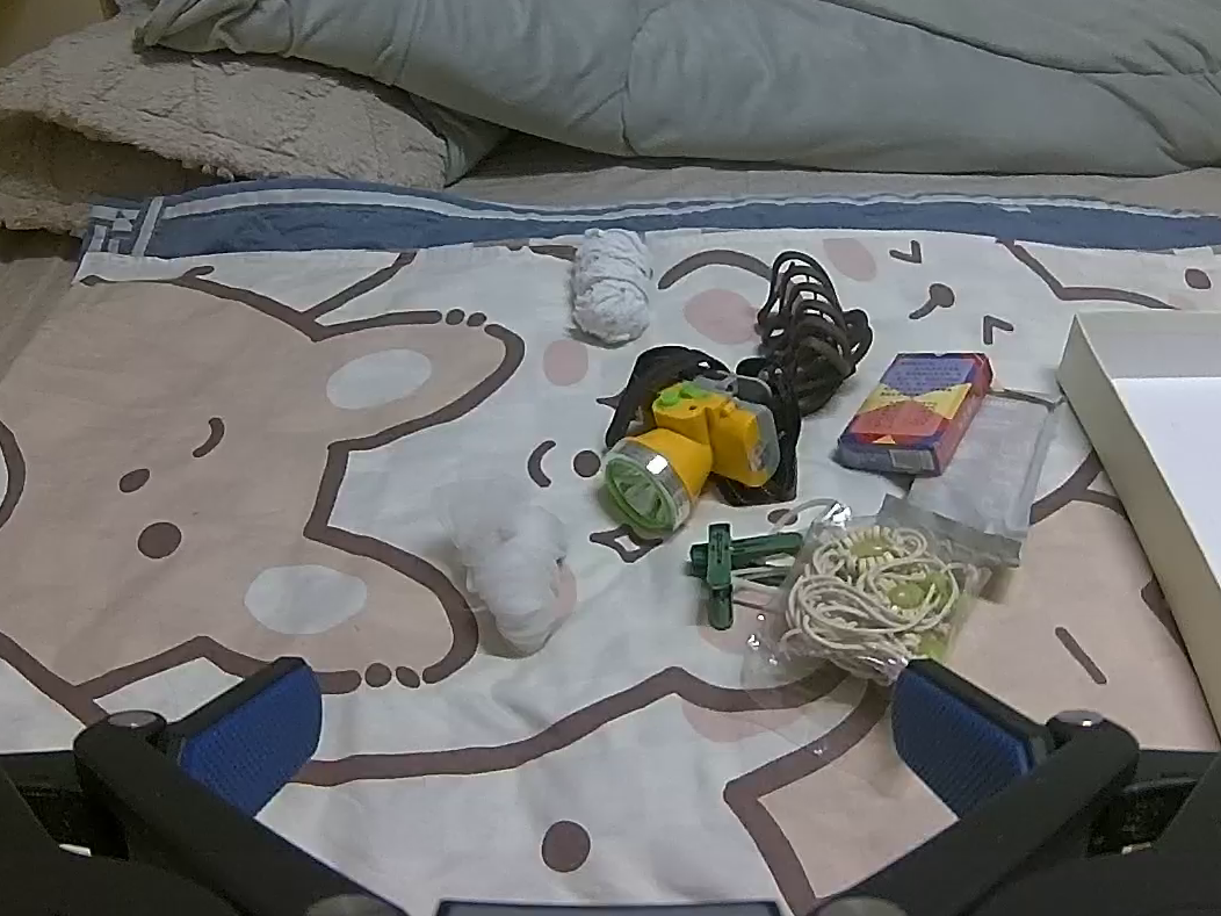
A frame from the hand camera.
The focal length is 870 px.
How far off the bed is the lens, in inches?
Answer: 12.6
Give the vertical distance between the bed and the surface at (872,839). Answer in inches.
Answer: 0.0
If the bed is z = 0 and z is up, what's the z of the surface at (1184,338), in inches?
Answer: 1.2
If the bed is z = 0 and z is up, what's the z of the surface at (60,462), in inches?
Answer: 1.0
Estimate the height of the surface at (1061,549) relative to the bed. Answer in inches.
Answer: 0.0
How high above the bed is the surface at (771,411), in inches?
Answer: 1.2
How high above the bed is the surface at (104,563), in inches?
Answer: 0.6
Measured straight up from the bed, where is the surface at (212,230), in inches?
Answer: 1.6
